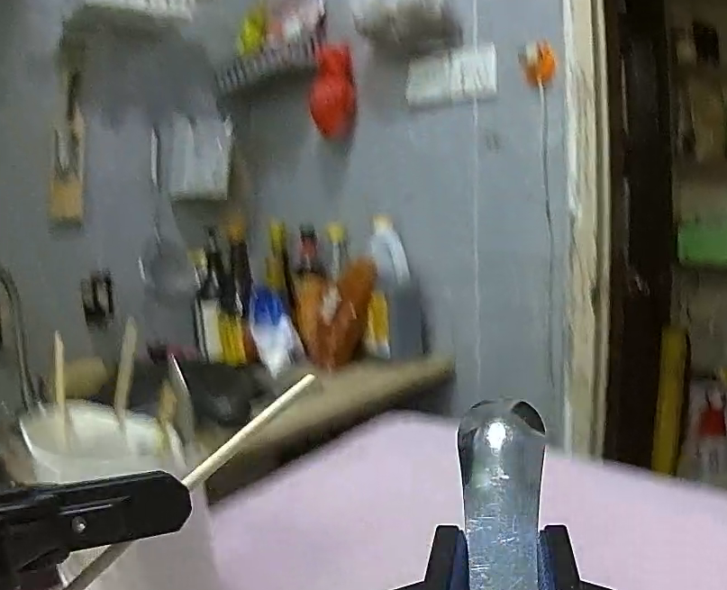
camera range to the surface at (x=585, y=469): 451 mm
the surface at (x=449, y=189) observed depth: 950 mm
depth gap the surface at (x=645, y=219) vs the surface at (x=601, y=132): 712 mm
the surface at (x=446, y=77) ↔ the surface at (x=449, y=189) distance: 205 mm
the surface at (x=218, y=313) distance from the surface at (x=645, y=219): 1241 mm
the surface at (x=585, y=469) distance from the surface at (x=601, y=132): 578 mm
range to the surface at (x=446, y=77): 928 mm
